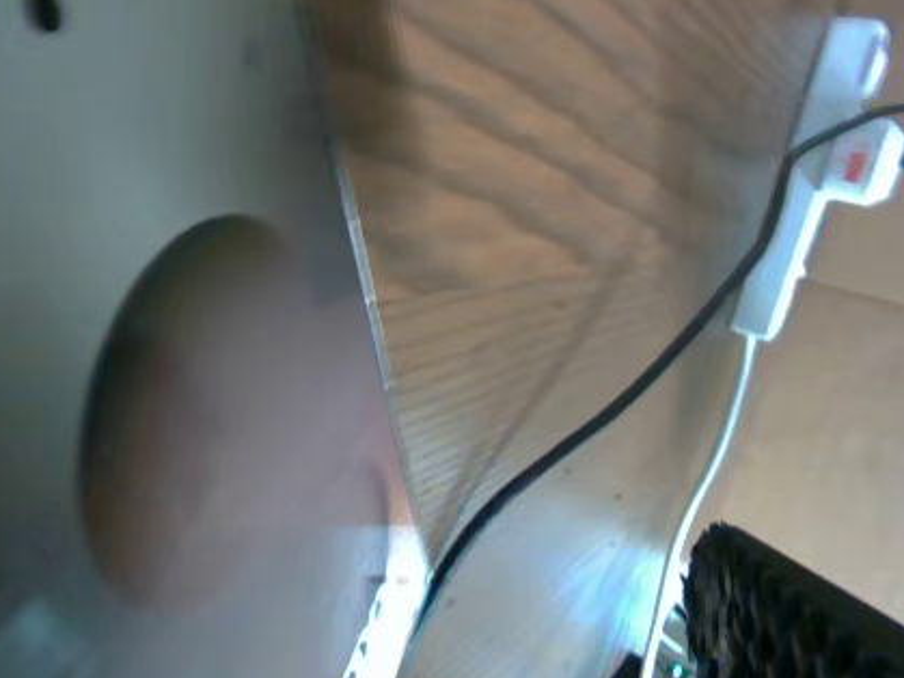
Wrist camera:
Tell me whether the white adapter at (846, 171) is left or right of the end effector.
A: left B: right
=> B
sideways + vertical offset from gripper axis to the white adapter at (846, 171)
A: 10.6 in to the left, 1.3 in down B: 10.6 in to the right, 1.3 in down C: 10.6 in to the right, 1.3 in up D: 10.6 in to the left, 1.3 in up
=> B
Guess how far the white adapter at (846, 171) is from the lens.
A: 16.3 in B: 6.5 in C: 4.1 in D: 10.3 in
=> A
